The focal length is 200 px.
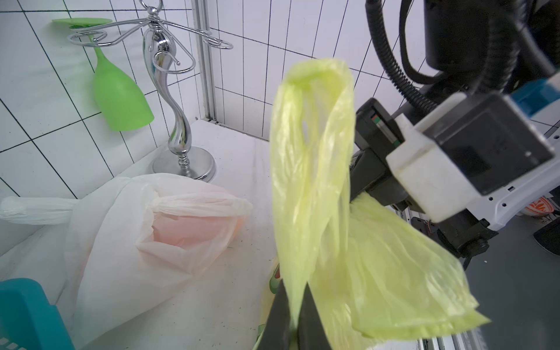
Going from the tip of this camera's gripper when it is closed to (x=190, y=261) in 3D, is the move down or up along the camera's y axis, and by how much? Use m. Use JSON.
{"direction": "down", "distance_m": 0.069}

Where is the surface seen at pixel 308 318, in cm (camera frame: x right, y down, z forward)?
(0.6, 4.7, 6.9)

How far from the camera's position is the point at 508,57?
0.087 m

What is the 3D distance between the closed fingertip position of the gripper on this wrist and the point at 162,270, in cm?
25.8

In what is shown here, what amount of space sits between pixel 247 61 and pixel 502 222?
0.691m

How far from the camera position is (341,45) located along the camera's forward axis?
0.517 meters

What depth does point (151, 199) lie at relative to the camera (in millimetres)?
302

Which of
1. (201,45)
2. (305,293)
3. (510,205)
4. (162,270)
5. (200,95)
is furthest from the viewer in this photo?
(200,95)

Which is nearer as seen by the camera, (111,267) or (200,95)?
(111,267)

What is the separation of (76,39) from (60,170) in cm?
22.4

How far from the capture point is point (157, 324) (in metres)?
0.288

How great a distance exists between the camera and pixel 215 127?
0.678m

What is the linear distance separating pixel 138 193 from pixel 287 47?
0.503 metres

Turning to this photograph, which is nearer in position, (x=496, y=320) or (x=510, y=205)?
(x=510, y=205)

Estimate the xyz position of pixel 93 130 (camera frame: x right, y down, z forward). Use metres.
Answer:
(-0.410, -0.089, 0.408)

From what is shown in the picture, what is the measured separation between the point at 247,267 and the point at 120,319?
181mm

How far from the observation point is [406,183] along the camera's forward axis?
8.6cm

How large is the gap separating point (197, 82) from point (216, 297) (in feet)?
1.983

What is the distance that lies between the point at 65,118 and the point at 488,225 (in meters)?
0.766

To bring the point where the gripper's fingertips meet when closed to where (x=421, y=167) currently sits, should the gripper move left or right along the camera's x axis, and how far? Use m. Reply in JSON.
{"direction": "right", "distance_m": 0.055}

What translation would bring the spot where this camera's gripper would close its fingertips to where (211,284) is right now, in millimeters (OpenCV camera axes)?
(-135, 125, 242)

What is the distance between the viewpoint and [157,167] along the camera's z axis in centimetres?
47.6

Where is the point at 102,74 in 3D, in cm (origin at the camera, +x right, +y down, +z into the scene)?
(-33.9, -17.1, 35.4)

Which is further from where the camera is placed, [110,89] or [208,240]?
[110,89]

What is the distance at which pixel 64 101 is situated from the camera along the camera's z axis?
1.159ft

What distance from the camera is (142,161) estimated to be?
513mm

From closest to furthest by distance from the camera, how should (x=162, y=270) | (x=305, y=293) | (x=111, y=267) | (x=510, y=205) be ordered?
(x=305, y=293), (x=111, y=267), (x=162, y=270), (x=510, y=205)
